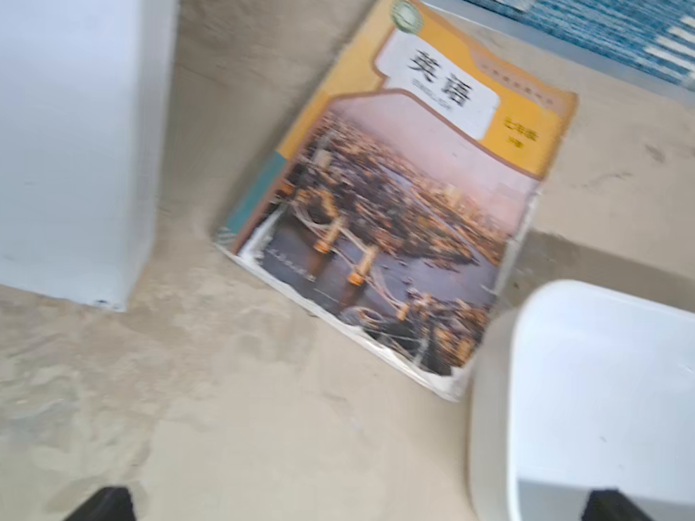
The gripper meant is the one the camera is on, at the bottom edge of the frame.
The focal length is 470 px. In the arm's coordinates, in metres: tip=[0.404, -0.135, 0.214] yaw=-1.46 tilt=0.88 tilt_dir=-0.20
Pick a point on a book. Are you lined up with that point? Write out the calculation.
Book: at (382, 214)
Where the gripper would land, going straight down: (244, 461)
Gap right in the picture ~ 0.076 m
Gap up in the picture ~ 0.143 m
Picture right, in the arm's axes = (cos(yaw), sin(yaw)) = (cos(-1.46), sin(-1.46)) = (0.111, -0.994)
Picture up, in the arm's axes = (-sin(yaw), cos(yaw)) = (0.994, 0.111)
Move = gap right * picture right + gap up * picture up = 0.076 * (0.111, -0.994) + 0.143 * (0.994, 0.111) = (0.151, -0.060) m
Target = tip + move = (0.404, -0.135) + (0.151, -0.060) = (0.555, -0.195) m
Length of the move = sqrt(0.151**2 + (-0.060)**2) = 0.162 m
Lined up (within 0.02 m)? 0.162 >= 0.02, so no
